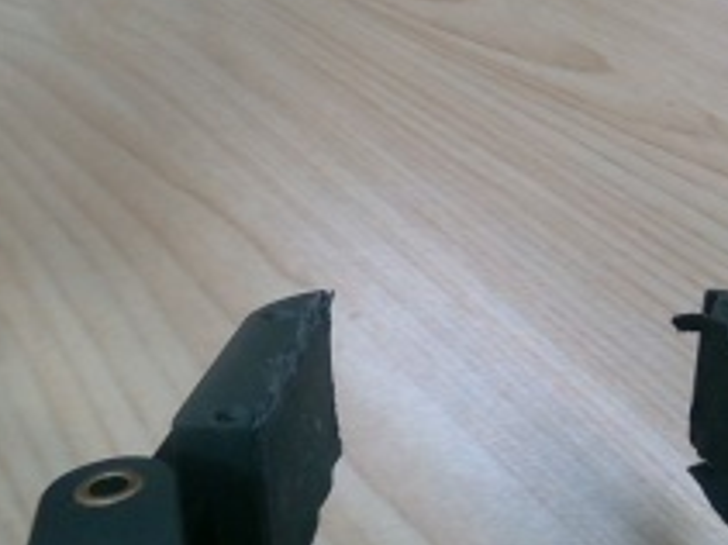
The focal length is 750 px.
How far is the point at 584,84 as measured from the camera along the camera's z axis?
0.186 metres

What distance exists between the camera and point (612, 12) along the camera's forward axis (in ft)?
0.657

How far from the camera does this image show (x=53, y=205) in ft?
0.646

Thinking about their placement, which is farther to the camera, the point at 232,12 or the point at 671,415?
the point at 232,12

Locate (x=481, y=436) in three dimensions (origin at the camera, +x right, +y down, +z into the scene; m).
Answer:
(0.022, 0.030, 0.137)

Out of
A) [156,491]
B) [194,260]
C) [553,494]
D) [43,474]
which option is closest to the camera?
[156,491]

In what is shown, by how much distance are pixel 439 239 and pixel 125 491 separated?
10.9 centimetres

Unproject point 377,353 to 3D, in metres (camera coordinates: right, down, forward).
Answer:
(0.003, 0.016, 0.152)

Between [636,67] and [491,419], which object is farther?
[636,67]

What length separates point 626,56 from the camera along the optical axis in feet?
0.619

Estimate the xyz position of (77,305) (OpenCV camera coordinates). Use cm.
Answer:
(-6.3, 0.8, 17.6)

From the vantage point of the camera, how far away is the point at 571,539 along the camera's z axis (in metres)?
0.122

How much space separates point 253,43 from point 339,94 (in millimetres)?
37

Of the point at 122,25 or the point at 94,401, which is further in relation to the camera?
the point at 122,25

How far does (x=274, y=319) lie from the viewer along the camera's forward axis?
0.296 ft

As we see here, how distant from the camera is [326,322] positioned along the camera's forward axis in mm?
94

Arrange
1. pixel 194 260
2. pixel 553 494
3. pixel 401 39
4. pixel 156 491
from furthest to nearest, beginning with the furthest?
pixel 401 39
pixel 194 260
pixel 553 494
pixel 156 491

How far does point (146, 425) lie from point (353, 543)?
0.163ft

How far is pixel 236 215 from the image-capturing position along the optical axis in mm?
182

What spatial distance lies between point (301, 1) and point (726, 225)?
14.1 centimetres

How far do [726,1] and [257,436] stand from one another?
0.187 meters

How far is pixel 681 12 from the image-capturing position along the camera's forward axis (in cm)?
19.5

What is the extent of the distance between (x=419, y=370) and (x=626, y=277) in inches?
1.85
